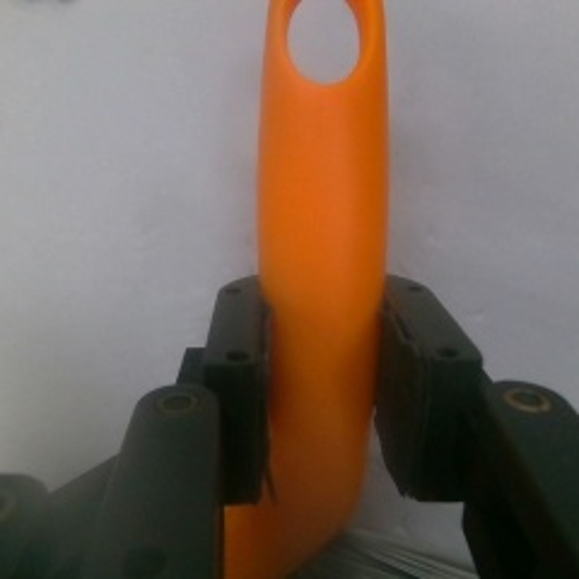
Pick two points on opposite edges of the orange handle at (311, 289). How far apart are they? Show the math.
Actual size: about 2.0 cm
Edges: (262, 285), (380, 295)
Apparent size = sqrt((380 - 262)^2 + (295 - 285)^2) = 118 px
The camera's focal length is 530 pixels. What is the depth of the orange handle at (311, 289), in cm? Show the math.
Depth = focal length * actual size / apparent size = 530 * 2.0 / 118 = 9.0 cm
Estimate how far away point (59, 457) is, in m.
0.12
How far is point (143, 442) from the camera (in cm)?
6.1
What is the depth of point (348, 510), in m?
0.09
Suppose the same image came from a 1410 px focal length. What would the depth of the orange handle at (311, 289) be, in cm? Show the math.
Depth = focal length * actual size / apparent size = 1410 * 2.0 / 118 = 23.9 cm
